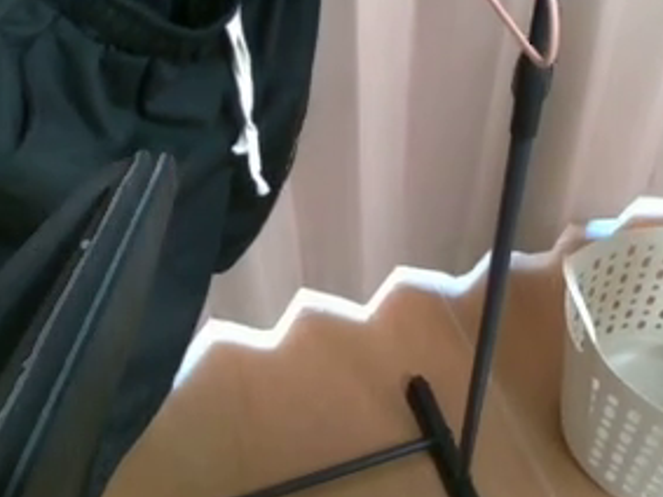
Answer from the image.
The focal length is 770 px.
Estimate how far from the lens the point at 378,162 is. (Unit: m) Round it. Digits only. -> 1.28
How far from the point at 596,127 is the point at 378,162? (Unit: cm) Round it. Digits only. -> 44
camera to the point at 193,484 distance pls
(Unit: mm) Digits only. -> 1298
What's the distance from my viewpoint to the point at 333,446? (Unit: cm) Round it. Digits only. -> 133
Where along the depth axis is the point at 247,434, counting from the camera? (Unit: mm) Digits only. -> 1353
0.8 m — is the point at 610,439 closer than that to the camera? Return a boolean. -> false
